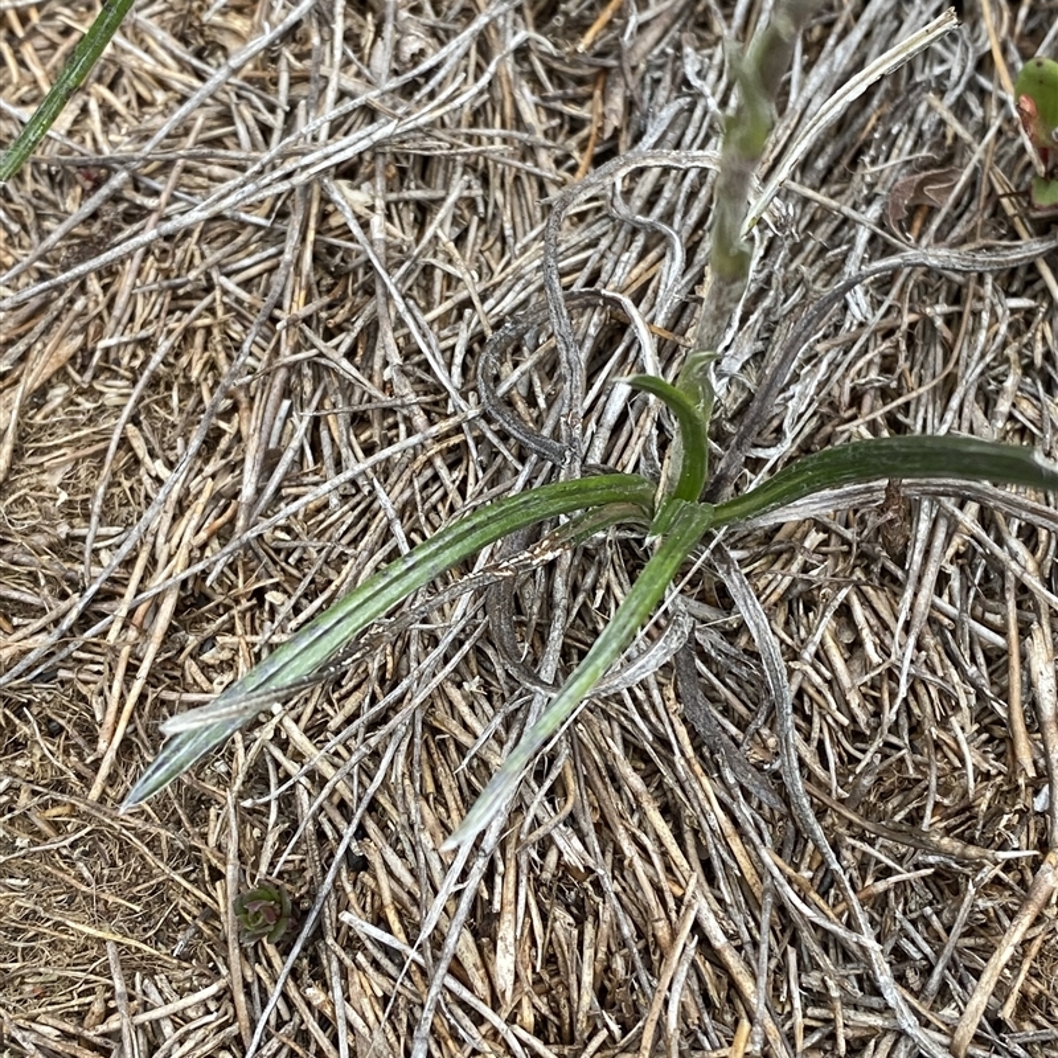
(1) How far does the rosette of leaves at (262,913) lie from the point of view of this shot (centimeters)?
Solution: 19.0
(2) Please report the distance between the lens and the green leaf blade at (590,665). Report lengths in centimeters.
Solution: 15.8
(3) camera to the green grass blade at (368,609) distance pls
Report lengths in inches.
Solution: 6.6
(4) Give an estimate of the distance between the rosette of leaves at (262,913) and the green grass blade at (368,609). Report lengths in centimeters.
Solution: 5.1
